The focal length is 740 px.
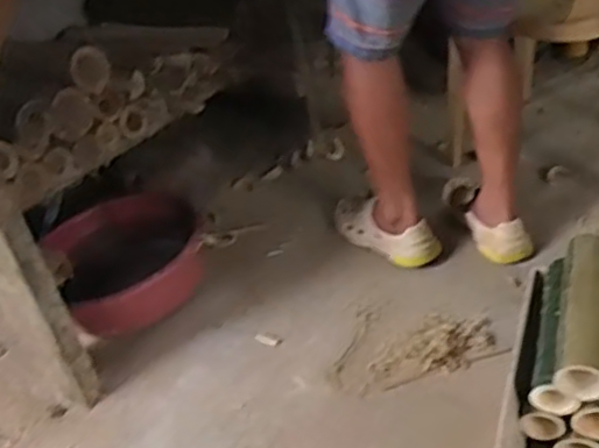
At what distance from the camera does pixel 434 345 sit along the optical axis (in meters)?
1.26

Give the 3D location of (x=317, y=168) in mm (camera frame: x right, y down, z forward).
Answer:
(50, -136, 1815)

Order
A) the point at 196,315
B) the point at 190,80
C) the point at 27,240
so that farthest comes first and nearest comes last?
the point at 190,80, the point at 196,315, the point at 27,240

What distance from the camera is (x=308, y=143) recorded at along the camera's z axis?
1817 millimetres

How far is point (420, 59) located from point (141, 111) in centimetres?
65.8

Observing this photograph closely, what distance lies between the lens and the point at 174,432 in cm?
127.0

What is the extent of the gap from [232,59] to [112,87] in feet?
1.16

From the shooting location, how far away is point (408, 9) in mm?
1162

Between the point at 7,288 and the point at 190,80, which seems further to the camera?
the point at 190,80

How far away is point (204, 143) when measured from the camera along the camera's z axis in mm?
1729

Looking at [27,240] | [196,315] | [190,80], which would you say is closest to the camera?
[27,240]

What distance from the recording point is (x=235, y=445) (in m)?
1.22

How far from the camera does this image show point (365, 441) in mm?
1158

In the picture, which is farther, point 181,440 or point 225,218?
point 225,218

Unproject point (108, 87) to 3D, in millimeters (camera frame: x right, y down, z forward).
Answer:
(-336, -246, 1421)

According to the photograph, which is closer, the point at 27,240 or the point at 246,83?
the point at 27,240

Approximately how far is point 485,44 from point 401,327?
0.53 metres

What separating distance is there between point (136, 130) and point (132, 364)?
1.489 feet

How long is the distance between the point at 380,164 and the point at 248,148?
50.6 cm

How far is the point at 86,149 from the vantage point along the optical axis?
1.42 meters

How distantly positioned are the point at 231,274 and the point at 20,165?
40.8cm

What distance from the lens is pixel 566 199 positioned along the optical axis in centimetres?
156.4

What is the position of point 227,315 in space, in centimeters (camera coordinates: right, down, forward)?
(-12.9, 17.5, 143.2)
